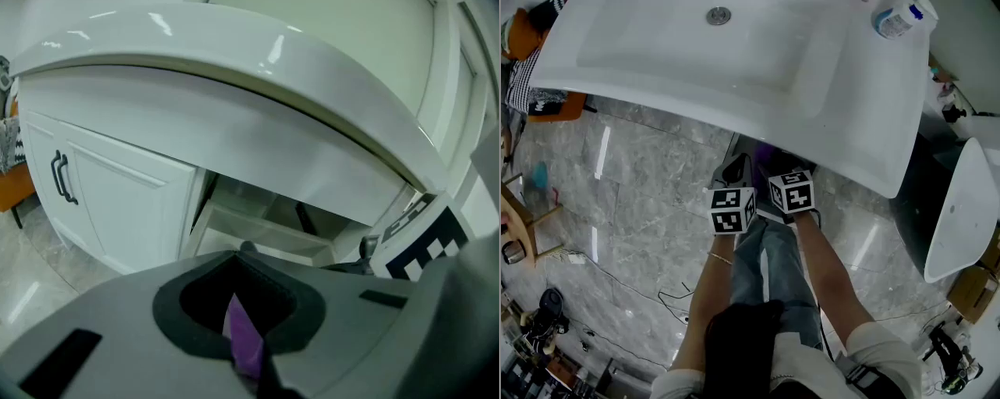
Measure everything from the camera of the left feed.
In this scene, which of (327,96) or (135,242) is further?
(135,242)

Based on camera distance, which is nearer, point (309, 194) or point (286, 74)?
point (286, 74)

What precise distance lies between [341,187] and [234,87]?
0.534 feet

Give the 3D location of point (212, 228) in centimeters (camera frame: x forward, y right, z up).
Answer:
(25.3, -6.5, -5.3)

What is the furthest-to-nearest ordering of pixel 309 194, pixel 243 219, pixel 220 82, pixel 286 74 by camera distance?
pixel 243 219 > pixel 309 194 > pixel 220 82 > pixel 286 74

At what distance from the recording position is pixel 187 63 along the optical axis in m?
0.071

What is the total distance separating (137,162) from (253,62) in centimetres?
17.1

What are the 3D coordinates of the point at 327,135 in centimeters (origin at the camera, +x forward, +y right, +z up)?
(12.7, 8.0, 6.3)

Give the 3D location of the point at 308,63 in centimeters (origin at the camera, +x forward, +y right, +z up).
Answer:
(6.7, 4.2, 8.8)

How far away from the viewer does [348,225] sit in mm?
254

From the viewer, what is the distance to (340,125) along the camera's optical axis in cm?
10.8

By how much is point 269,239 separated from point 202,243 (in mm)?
118

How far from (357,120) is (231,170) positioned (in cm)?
12.5

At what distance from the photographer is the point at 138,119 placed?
11.4cm

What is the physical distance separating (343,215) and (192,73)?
25.0cm

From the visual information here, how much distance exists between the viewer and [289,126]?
0.124 metres

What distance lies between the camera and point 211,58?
0.213 feet

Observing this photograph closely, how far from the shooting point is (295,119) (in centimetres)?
11.9

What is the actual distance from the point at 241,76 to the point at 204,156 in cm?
8.7

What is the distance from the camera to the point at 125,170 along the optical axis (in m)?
0.149

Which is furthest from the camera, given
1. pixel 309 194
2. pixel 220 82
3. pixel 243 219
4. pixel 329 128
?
pixel 243 219

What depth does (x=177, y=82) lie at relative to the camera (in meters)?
0.097

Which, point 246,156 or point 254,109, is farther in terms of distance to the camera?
point 246,156
